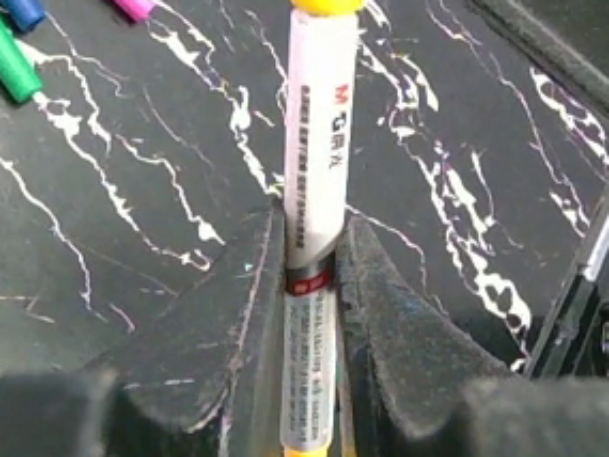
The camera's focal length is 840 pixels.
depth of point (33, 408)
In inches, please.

1.5

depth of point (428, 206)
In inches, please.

16.8

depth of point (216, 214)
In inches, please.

13.6

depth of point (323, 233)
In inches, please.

5.4

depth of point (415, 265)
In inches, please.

16.2

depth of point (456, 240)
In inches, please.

17.1

